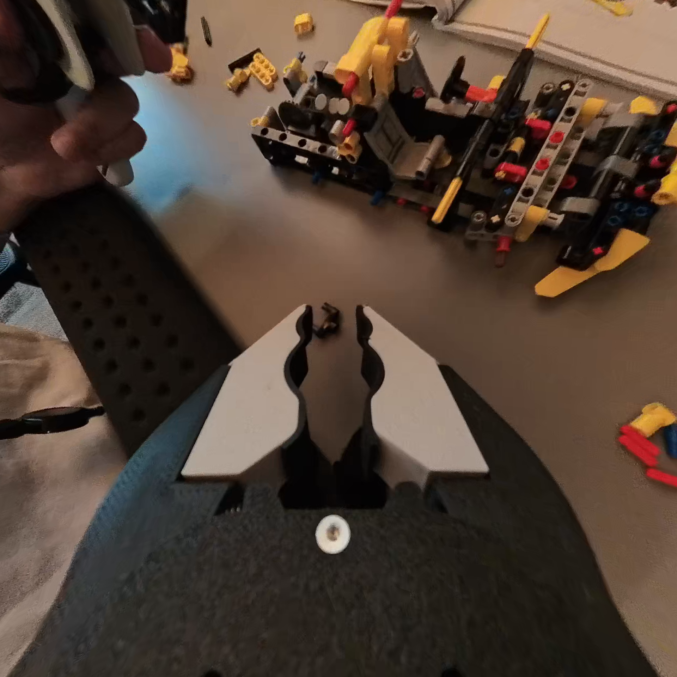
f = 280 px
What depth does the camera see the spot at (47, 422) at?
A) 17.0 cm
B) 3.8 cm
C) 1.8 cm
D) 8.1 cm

A)

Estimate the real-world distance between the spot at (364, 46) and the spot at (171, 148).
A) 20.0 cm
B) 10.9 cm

A)

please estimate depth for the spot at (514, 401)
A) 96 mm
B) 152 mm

B)

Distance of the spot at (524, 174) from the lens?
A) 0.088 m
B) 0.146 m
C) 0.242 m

B)

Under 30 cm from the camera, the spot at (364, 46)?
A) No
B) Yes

B)

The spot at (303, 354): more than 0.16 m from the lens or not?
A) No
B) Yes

A)

